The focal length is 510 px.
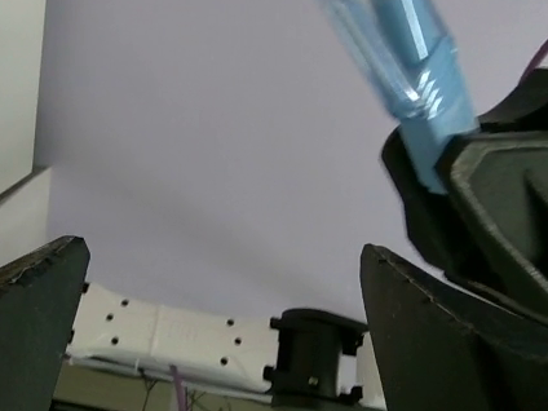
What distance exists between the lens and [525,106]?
203 mm

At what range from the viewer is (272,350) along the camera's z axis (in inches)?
18.69

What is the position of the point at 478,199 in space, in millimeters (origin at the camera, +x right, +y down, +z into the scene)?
(60, -2, 152)

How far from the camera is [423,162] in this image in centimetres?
15.0

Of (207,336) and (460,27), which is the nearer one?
(207,336)

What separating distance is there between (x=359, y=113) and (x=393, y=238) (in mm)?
203

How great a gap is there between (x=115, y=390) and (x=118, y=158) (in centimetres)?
302.3

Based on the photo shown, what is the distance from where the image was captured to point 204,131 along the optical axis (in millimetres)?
722

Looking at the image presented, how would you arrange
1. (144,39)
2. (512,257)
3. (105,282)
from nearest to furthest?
(512,257) → (144,39) → (105,282)

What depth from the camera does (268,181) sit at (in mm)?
753

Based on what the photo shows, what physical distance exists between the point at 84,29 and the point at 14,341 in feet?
2.144

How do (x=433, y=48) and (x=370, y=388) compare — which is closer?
(x=433, y=48)

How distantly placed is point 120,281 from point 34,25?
1.339 ft

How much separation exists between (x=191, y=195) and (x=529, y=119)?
604 mm

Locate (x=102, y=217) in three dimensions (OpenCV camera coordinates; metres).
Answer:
(-0.264, 0.019, 0.767)

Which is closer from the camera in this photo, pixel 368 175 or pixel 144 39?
pixel 144 39

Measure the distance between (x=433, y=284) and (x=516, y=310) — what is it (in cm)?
9.6

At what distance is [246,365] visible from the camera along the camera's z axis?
1.525 ft

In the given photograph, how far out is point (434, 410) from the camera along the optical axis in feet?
0.311

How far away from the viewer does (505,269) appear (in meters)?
0.169

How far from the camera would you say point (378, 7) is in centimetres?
11.5

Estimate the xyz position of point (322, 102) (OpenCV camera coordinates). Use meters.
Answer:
(0.067, -0.144, 0.713)

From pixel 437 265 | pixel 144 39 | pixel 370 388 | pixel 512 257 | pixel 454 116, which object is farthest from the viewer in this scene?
pixel 144 39
